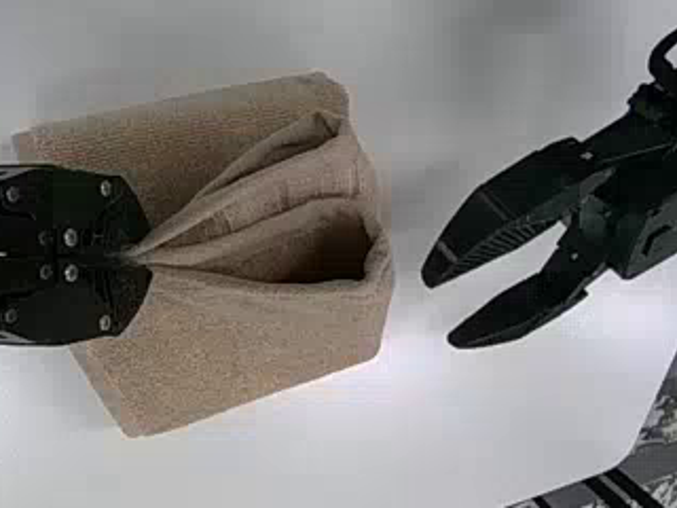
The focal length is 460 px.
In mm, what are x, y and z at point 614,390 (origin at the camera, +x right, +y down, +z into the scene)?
(342, 170, 594)

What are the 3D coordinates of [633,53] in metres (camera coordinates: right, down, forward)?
(0.239, -0.163, 0.389)

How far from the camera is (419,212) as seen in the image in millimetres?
358

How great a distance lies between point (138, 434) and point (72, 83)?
0.692 feet

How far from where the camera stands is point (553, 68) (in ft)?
1.179

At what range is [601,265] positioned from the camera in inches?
11.58

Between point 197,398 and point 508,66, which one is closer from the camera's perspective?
point 197,398

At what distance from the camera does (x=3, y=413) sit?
278 millimetres

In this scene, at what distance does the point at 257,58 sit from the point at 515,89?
0.200m

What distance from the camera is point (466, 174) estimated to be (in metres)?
0.362

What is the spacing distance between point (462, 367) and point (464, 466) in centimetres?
14.7

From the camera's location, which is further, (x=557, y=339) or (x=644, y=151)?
(x=557, y=339)

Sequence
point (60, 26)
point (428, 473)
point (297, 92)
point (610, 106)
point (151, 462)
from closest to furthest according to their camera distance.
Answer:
point (60, 26)
point (297, 92)
point (151, 462)
point (610, 106)
point (428, 473)

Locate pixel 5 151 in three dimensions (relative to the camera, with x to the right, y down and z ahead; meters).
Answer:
(-0.174, -0.054, 0.225)

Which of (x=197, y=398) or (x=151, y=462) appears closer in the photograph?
(x=197, y=398)

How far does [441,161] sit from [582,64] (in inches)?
5.57

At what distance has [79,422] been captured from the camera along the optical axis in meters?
0.302

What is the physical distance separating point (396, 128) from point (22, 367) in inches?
11.40

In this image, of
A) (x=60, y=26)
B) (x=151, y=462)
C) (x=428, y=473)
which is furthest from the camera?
(x=428, y=473)

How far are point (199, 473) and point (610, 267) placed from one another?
0.333 m

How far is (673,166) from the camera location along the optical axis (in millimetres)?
234

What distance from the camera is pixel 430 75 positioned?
0.317m

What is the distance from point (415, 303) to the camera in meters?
0.393
